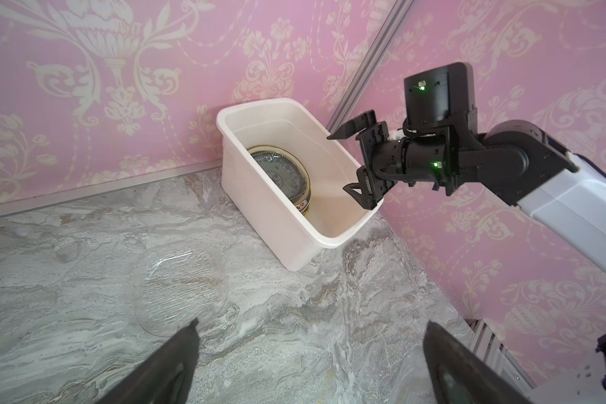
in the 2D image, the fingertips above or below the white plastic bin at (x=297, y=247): Below.
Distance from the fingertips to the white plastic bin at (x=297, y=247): 0.345 meters.
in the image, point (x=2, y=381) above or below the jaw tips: Below.
